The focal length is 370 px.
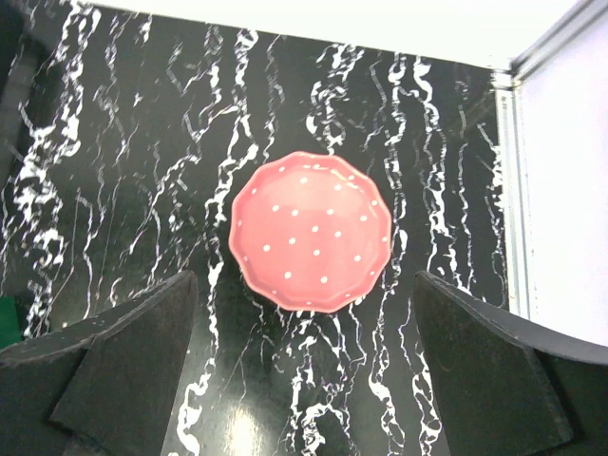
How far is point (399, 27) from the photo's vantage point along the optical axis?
540 millimetres

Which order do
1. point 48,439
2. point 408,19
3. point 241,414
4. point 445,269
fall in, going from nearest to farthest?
1. point 48,439
2. point 241,414
3. point 445,269
4. point 408,19

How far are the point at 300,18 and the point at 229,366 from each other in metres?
0.478

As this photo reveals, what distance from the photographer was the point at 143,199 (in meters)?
0.447

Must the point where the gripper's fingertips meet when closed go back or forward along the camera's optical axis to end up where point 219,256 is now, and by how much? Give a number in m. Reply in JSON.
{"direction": "forward", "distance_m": 0.298}

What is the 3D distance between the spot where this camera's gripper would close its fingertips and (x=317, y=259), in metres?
0.306

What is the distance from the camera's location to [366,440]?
1.408ft

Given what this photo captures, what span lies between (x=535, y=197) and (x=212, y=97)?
1.574ft

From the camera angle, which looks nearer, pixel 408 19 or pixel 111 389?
pixel 111 389

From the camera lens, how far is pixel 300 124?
49.9 centimetres

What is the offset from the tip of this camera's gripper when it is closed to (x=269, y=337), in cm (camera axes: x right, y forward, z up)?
(-4.3, 28.7, -10.4)

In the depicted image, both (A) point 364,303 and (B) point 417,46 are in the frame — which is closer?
(A) point 364,303

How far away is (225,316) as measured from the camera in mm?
433

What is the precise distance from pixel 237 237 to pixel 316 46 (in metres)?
0.304

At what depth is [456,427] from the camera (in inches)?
4.20

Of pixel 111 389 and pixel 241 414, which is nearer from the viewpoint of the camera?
pixel 111 389

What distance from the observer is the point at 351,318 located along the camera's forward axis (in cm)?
45.6

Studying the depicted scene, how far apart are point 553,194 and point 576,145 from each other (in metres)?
0.069

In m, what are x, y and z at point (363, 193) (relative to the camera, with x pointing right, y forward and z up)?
(0.071, 0.478, 0.050)

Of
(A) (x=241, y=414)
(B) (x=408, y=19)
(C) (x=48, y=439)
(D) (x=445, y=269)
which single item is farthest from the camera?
(B) (x=408, y=19)

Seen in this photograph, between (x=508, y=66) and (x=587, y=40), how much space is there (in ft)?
0.385

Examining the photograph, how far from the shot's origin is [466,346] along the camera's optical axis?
9.9 centimetres

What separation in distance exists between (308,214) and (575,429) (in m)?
0.408

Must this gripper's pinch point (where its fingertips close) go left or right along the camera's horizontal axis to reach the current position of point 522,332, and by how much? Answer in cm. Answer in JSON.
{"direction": "right", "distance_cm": 5.2}

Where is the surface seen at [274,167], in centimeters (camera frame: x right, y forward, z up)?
(-4.1, 45.8, 7.9)

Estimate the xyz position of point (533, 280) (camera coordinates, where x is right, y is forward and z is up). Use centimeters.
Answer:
(30.9, 50.5, -6.7)

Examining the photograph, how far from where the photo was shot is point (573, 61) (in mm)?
500
